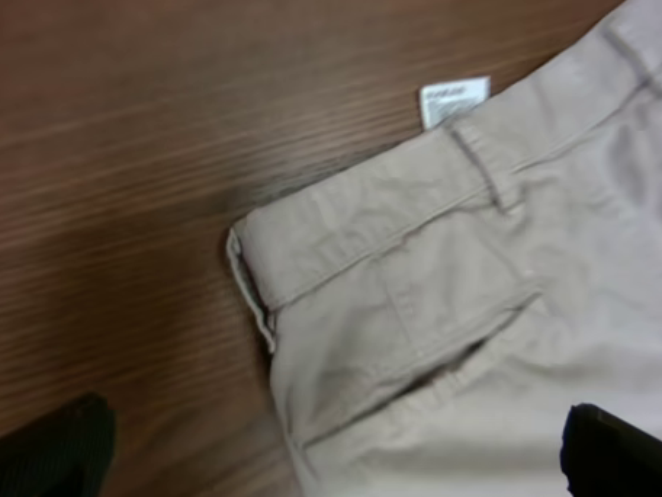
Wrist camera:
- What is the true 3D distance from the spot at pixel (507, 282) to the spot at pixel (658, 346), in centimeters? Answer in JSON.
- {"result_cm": 10.3}
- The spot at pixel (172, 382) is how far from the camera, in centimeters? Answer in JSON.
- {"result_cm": 21.9}
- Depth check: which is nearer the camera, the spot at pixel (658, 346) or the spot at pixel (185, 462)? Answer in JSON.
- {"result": "spot at pixel (185, 462)"}
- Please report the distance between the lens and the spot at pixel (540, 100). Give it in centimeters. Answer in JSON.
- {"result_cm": 24.2}
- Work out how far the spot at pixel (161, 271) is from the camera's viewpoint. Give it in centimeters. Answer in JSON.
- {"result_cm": 21.7}
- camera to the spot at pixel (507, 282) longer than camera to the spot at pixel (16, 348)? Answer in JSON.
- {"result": true}
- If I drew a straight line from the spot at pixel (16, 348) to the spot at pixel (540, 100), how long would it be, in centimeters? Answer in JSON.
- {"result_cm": 27.7}
